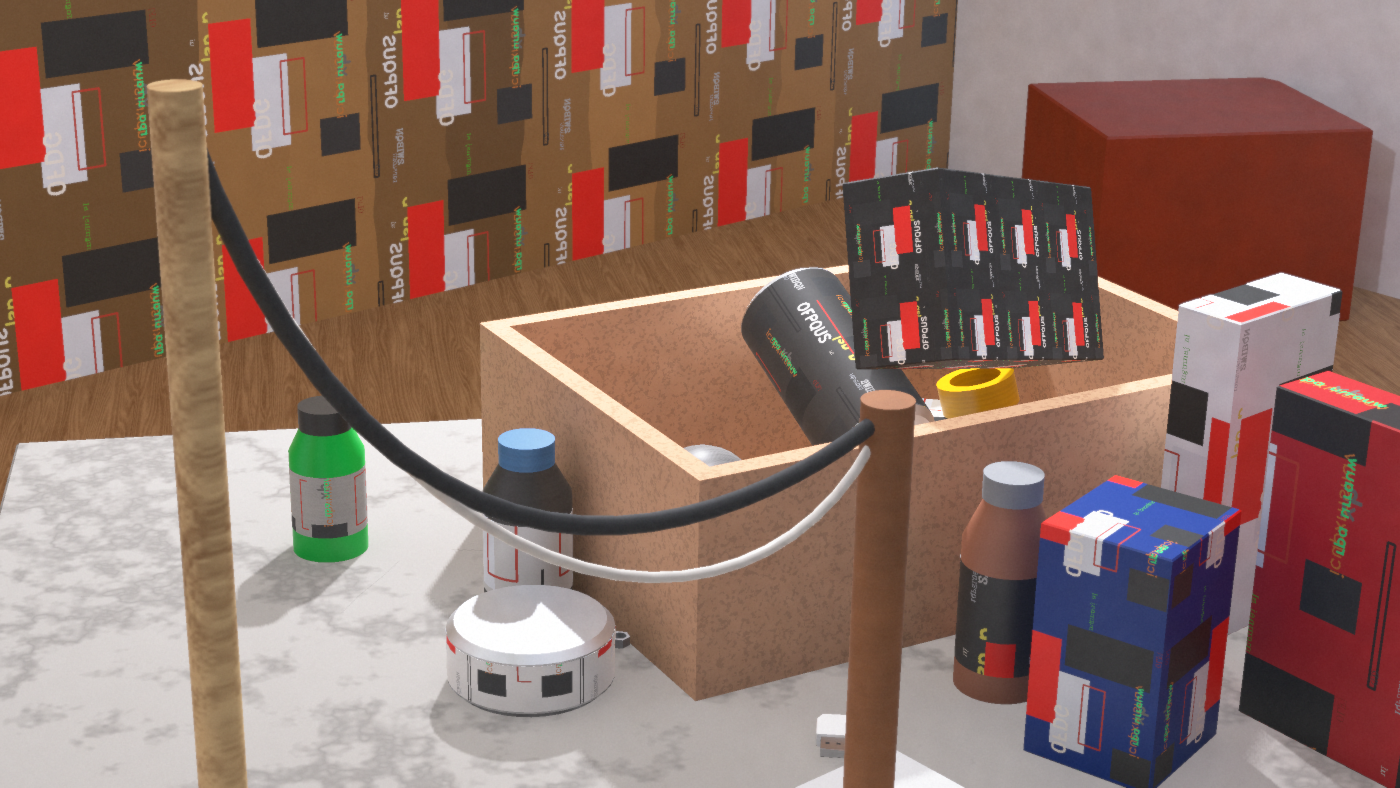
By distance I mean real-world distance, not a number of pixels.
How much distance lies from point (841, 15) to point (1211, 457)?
3.453 metres

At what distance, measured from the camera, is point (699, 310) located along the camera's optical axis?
132.6 centimetres

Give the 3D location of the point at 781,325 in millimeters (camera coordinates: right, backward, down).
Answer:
(47, -1256, -39)

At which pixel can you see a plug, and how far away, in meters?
[831,735], 1.058 meters

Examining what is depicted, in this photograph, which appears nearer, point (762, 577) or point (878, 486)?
point (878, 486)

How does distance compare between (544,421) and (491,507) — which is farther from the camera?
(544,421)

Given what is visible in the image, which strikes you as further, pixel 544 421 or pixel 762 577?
pixel 544 421

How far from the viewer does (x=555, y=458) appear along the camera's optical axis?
120.6 centimetres

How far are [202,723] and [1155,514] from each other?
493 millimetres

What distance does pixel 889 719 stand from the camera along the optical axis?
93.1cm

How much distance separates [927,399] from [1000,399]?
0.208 feet

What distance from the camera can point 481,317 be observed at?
387.6 centimetres

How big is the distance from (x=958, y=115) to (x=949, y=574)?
3722 millimetres

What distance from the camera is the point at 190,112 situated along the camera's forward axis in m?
0.638

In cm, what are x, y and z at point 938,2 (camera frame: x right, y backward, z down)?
(50.7, -467.6, -83.2)

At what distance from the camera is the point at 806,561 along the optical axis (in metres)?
1.107

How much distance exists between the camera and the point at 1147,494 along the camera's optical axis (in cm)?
104.9

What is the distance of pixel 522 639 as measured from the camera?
1.085 metres
